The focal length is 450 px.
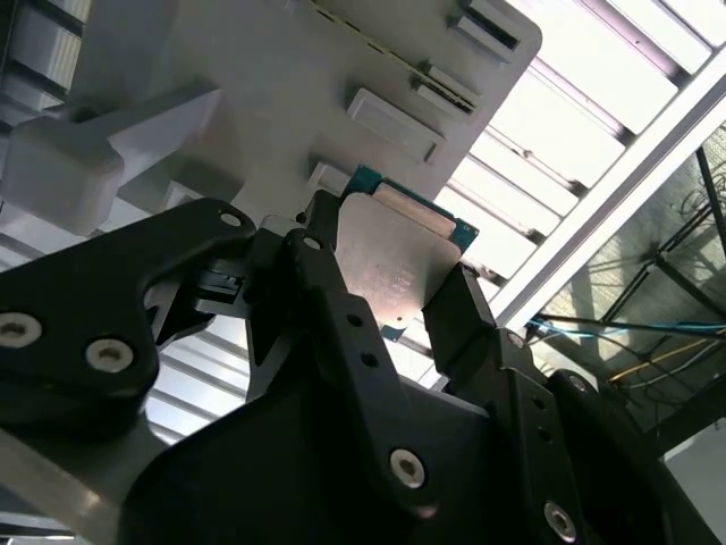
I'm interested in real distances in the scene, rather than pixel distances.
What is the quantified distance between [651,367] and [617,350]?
5.68 inches

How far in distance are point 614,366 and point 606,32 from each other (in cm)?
139.8

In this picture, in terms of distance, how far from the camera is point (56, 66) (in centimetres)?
25.4

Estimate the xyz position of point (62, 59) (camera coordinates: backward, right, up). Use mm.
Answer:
(-252, -169, 120)

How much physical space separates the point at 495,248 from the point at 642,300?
1.21 m

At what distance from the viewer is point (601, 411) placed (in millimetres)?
103

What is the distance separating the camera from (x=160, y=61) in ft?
0.81

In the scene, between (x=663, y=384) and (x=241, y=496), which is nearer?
(x=241, y=496)

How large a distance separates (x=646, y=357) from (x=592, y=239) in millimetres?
1334

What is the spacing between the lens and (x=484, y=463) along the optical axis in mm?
78

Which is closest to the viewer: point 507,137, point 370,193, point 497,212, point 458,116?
point 370,193

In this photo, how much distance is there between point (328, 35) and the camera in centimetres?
24.0

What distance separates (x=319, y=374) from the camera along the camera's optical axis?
0.08 metres

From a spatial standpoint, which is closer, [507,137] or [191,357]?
[507,137]

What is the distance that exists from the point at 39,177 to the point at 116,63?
148 millimetres

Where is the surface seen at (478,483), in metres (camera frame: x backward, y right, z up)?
(-0.074, 0.019, -0.035)

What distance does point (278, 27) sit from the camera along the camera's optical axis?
23.8 cm

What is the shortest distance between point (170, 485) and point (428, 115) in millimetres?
241

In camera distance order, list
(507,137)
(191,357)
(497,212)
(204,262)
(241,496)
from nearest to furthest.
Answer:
(241,496) < (204,262) < (507,137) < (497,212) < (191,357)

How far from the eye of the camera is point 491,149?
27.4cm

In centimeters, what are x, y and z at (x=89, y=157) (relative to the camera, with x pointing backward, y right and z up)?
(-13.6, -8.3, 3.5)

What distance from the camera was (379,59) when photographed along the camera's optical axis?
245 mm

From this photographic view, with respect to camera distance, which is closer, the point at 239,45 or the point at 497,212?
the point at 239,45
